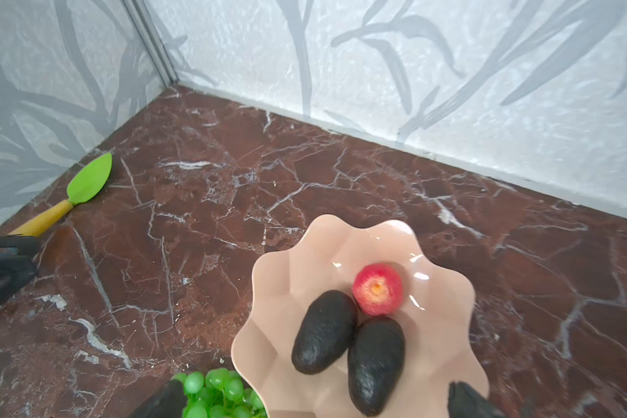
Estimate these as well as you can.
In the robot's view, is the small red apple narrower than 10 centimeters? Yes
Compared with 4.4 centimeters, is the blackish avocado narrower? No
From the blackish avocado near (324, 331), in which camera directions and by how much does the small red apple near (377, 290) lie? Left/right, up/down, forward/back please. 5.9 centimeters to the right, 3.8 centimeters up and 1.5 centimeters forward
